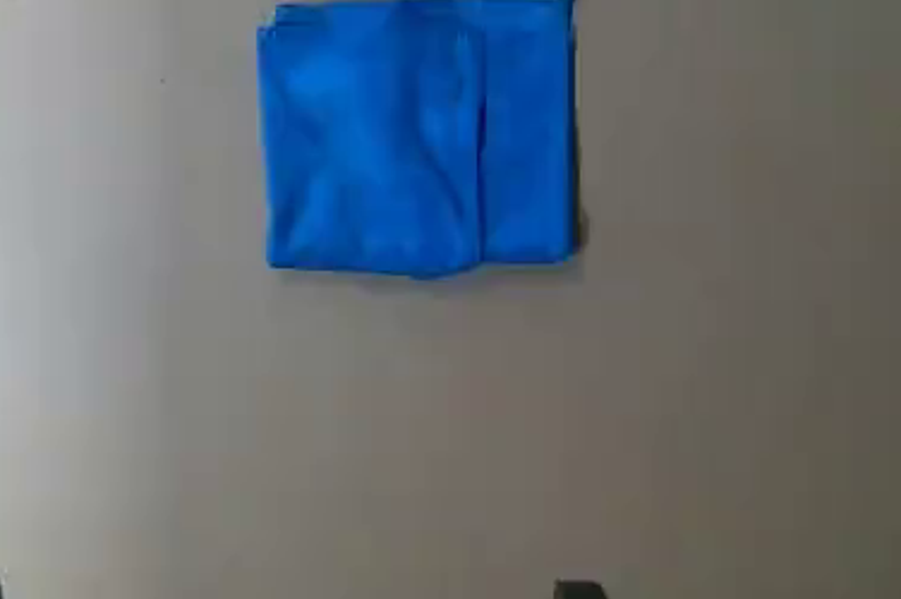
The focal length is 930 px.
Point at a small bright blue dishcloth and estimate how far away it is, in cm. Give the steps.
Pixel: (415, 116)
Edges: (262, 95), (571, 95)
Apparent size = 571 − 262 = 309 px
Real size ≈ 16.8 cm
Distance = focal length × real size ÷ apparent size = 930 × 16.8 ÷ 309 = 50.6 cm
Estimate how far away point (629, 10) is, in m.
0.50
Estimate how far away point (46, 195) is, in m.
0.53
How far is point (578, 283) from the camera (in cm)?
52.8
